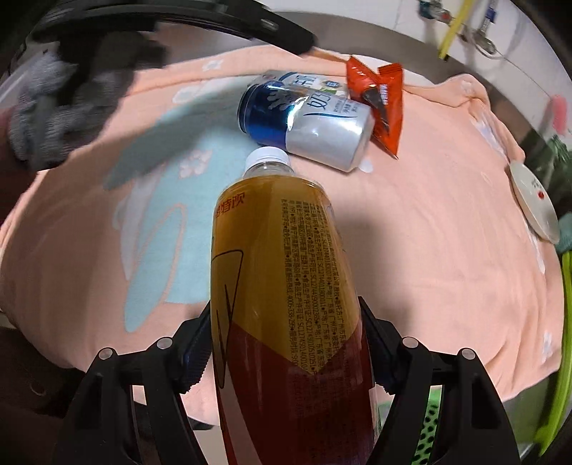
Now find how far the spot at (167, 406) is from the spot at (165, 176).
[1] 13 centimeters
[2] 19 centimeters
[3] 6 centimeters
[4] 9 centimeters
Answer:
[2] 19 centimeters
what depth is the spot at (228, 172) at
[1] 10 centimeters
[2] 18 centimeters
Answer:
[2] 18 centimeters
In this picture, how far from the camera is the spot at (165, 176)?
[1] 18 centimeters
[2] 28 centimeters
Answer:
[1] 18 centimeters
At what distance from the camera does the spot at (386, 132) appear?
[1] 4 centimeters
[2] 19 centimeters
[3] 8 centimeters
[4] 41 centimeters
Answer:
[2] 19 centimeters
Who's farther from the camera here, the spot at (395, 148) or the spot at (395, 97)?
[1] the spot at (395, 148)
[2] the spot at (395, 97)
Answer:
[1] the spot at (395, 148)
The spot at (240, 162) vs the spot at (167, 406), which is nearer the lens?
[1] the spot at (167, 406)
[2] the spot at (240, 162)
Answer:
[1] the spot at (167, 406)
I'd like to know the distance between the spot at (386, 132) and the spot at (395, 97).
[1] 2 centimeters
[2] 4 centimeters
[3] 9 centimeters
Answer:
[2] 4 centimeters
Roughly how far is the spot at (395, 148) from the spot at (228, 172) in the actual scene?
[1] 10 centimeters
[2] 17 centimeters
Answer:
[2] 17 centimeters
